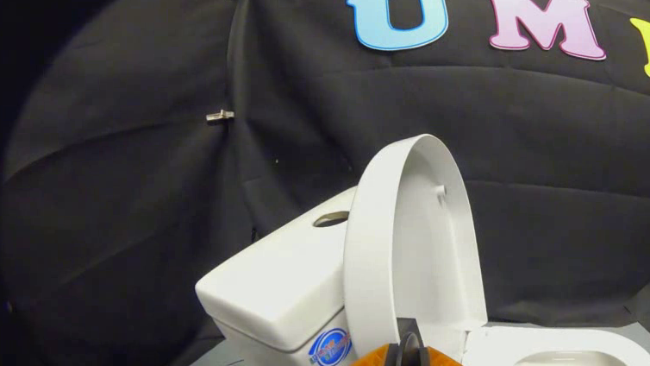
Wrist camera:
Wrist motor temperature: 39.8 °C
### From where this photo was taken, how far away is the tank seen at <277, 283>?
about 23.5 cm

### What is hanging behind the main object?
A wrinkled black cloth hangs behind it as a backdrop.

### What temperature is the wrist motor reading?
The wrist motor is reading 39.8 °C.

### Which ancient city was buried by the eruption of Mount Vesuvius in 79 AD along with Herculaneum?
Pompeii

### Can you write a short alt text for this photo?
A white toilet with its lid raised, in front of a black cloth with colourful letters along the top.

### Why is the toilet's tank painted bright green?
The tank isn't green; it's white.

